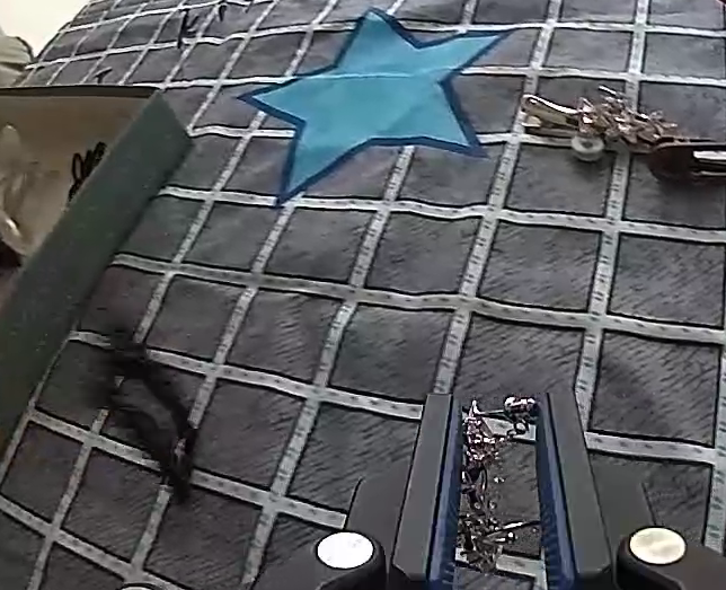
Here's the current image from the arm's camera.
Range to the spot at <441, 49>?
12 inches
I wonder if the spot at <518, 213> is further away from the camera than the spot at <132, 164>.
Nope
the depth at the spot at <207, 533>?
8 inches
